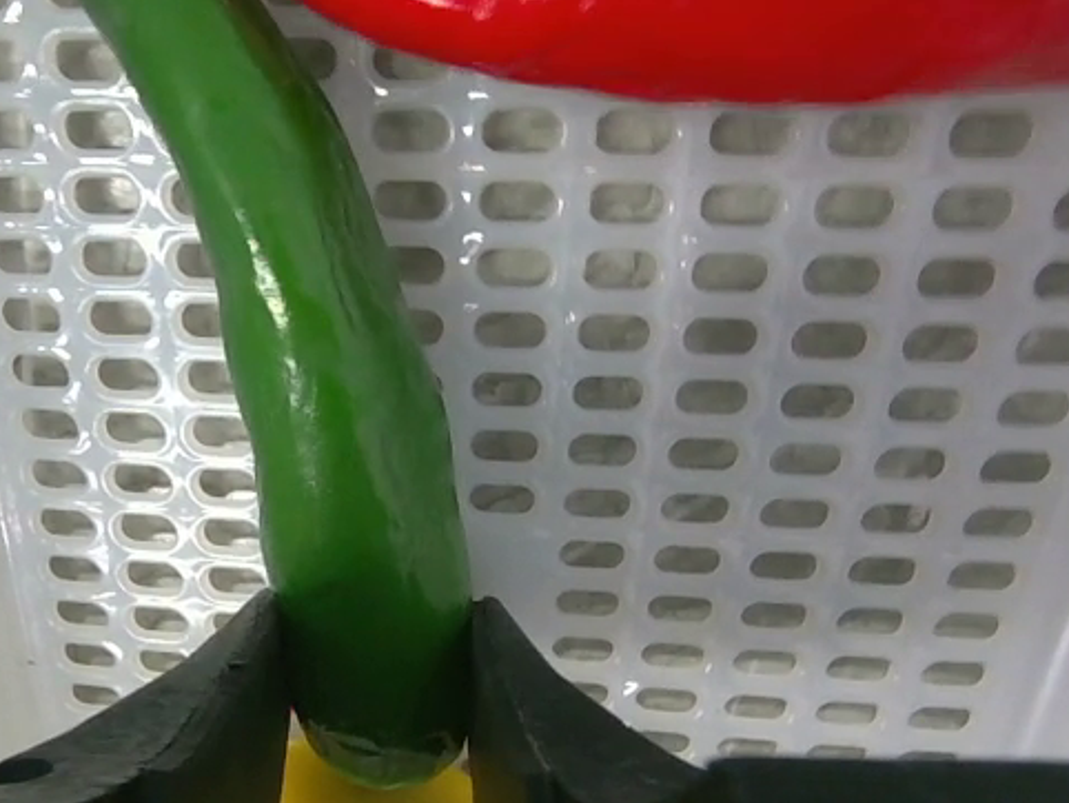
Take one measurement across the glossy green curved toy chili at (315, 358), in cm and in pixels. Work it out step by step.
True size ≈ 2.4 cm
Edge pixels: (236, 383), (409, 330)
Size in the image = √((409 - 236)² + (383 - 330)²) = 181 px
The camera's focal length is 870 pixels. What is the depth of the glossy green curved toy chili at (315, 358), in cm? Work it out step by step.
Distance = focal length × true size / size in the image = 870 × 2.4 / 181 = 11.5 cm
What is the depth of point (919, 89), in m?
0.096
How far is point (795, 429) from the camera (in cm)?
13.6
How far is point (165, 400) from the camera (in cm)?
14.7
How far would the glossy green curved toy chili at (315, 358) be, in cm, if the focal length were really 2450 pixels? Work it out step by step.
Distance = focal length × true size / size in the image = 2450 × 2.4 / 181 = 32.5 cm
